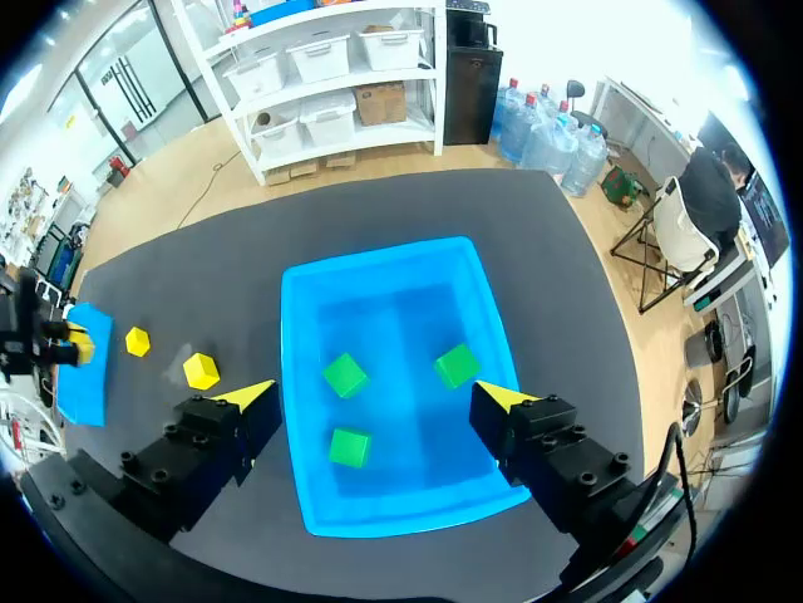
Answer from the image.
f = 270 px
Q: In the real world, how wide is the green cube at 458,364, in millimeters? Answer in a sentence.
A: Side to side, the width of the green cube at 458,364 is about 34 mm.
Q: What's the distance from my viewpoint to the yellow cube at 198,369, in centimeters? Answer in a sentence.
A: The depth of the yellow cube at 198,369 is 23.4 cm.
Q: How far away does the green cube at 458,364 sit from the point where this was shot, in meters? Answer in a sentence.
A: Along the camera's viewing axis, the green cube at 458,364 is 0.210 m out.
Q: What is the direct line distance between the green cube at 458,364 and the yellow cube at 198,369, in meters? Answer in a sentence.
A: The straight-line distance between the green cube at 458,364 and the yellow cube at 198,369 is 0.271 m.
